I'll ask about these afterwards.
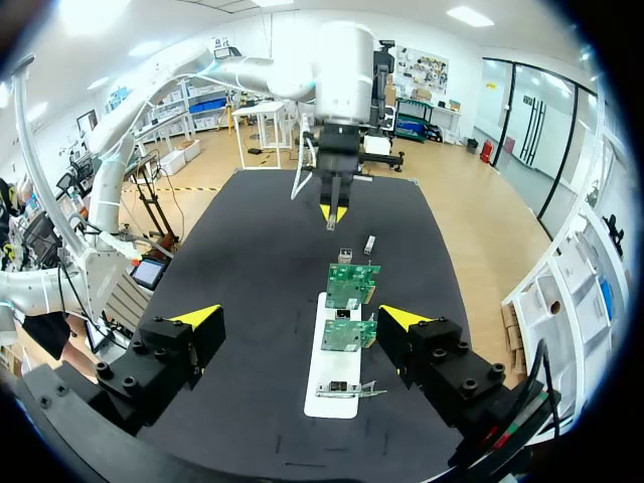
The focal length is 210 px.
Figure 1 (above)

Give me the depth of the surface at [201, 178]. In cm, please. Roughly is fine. The surface at [201, 178] is at a depth of 234 cm.
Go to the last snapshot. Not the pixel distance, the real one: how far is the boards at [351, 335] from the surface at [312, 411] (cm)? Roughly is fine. Measured in 3D, the distance from the boards at [351, 335] to the surface at [312, 411] is 15 cm.
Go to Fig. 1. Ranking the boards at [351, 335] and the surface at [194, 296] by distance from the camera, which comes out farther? Between the surface at [194, 296] and the boards at [351, 335], the one that lies farther from the camera is the surface at [194, 296].
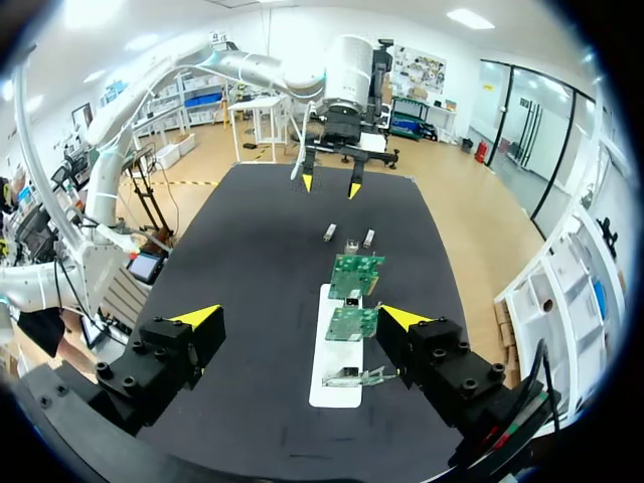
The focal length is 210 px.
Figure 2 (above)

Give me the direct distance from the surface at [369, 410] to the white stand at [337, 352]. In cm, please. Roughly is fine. The segment joining the surface at [369, 410] and the white stand at [337, 352] has a length of 12 cm.
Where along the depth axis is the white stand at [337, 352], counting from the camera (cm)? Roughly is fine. The z-distance from the camera to the white stand at [337, 352] is 31 cm.
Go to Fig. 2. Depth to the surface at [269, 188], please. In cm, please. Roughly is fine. The camera sees the surface at [269, 188] at a depth of 63 cm.
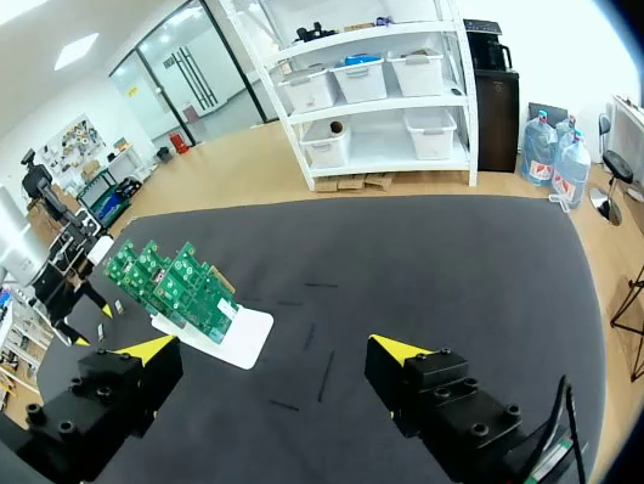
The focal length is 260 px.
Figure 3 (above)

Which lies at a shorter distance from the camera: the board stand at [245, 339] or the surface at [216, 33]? Between the board stand at [245, 339] and the surface at [216, 33], the one that comes first in depth is the board stand at [245, 339].
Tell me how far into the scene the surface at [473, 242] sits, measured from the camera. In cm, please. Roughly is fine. The camera sees the surface at [473, 242] at a depth of 31 cm.
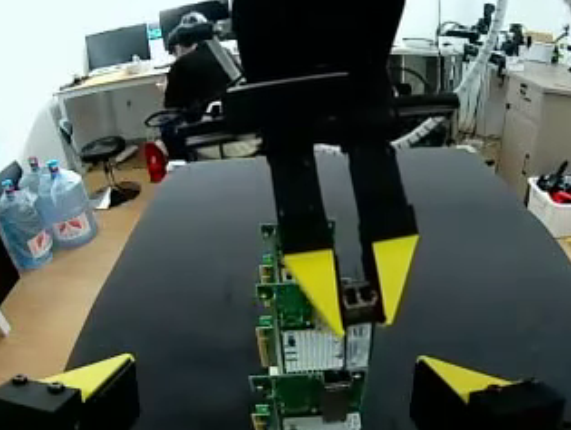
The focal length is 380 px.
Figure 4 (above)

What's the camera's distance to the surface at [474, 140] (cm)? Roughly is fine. The z-distance from the camera to the surface at [474, 140] is 271 cm.
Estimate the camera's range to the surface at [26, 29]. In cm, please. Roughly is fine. Seen from the camera, the surface at [26, 29] lies at a depth of 199 cm.
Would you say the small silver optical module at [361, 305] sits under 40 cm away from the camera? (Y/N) Y.
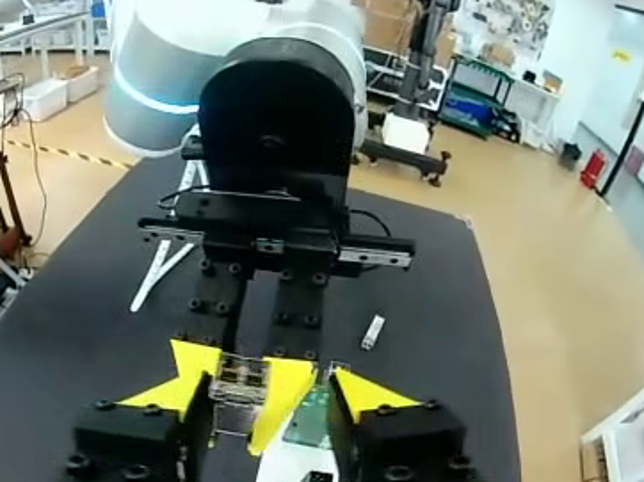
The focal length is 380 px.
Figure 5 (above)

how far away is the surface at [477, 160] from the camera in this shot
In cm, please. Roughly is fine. From where the picture was taken, the surface at [477, 160] is about 313 cm away.
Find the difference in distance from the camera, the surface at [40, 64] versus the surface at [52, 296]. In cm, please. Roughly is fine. How much farther the surface at [40, 64] is than the surface at [52, 296] from the camera: 279 cm.
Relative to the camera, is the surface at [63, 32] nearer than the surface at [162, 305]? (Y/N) N.
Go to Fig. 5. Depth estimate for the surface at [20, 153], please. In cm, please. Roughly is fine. Measured from the camera, the surface at [20, 153] is 189 cm away.
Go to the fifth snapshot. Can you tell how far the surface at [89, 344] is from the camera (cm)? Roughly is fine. The distance between the camera and the surface at [89, 344] comes out to 37 cm.
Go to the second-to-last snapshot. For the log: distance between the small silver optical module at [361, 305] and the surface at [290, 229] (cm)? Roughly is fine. A string stretched from the small silver optical module at [361, 305] to the surface at [290, 229] would measure 5 cm.
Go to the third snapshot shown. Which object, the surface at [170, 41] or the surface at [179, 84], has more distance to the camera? Of the surface at [170, 41] and the surface at [179, 84], the more remote from the camera is the surface at [179, 84].
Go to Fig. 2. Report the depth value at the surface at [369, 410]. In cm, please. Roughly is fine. Looking through the camera, the surface at [369, 410] is about 23 cm away.
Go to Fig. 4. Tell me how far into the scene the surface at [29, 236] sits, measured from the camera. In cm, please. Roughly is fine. The z-distance from the camera to the surface at [29, 236] is 167 cm.
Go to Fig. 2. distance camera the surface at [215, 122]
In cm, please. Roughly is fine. The surface at [215, 122] sits 369 cm from the camera.
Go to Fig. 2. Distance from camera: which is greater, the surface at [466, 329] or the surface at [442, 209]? Comparing the surface at [466, 329] with the surface at [442, 209], the object at greater depth is the surface at [442, 209].
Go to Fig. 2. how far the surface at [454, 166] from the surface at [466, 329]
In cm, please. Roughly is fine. distance from the surface at [454, 166] to the surface at [466, 329] is roughly 329 cm
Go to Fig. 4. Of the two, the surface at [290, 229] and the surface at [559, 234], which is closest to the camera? Of the surface at [290, 229] and the surface at [559, 234], the one in front from the camera's view is the surface at [290, 229].
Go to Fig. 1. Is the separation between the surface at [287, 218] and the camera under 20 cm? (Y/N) N.
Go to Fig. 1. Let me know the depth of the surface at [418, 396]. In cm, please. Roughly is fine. The range from the camera to the surface at [418, 396] is 23 cm.
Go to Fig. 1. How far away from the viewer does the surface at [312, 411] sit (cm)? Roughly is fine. Looking through the camera, the surface at [312, 411] is about 24 cm away.
